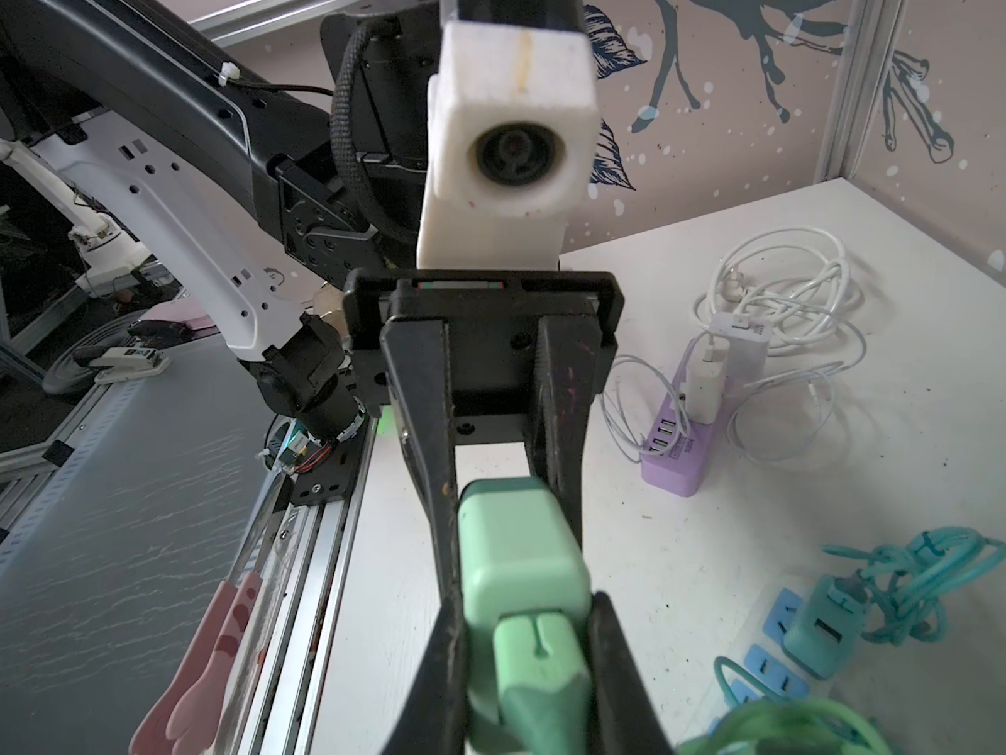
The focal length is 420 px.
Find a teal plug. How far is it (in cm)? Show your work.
Location: (828, 622)
Endpoints: (805, 668), (855, 575)
Apparent span = √((855 - 805)² + (668 - 575)²) = 106 px
Physical span ≈ 5.8 cm
Depth = focal length · physical span / apparent span = 420 · 5.8 / 106 = 23.0 cm
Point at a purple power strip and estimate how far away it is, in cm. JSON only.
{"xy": [673, 473], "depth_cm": 36.0}
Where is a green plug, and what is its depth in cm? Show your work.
Location: (543, 680)
Endpoints: (498, 691), (590, 680)
Apparent span = √((590 - 498)² + (691 - 680)²) = 93 px
Physical span ≈ 1.5 cm
Depth = focal length · physical span / apparent span = 420 · 1.5 / 93 = 6.8 cm
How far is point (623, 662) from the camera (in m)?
0.072
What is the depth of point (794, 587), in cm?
31.0
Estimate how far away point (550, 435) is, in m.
0.127
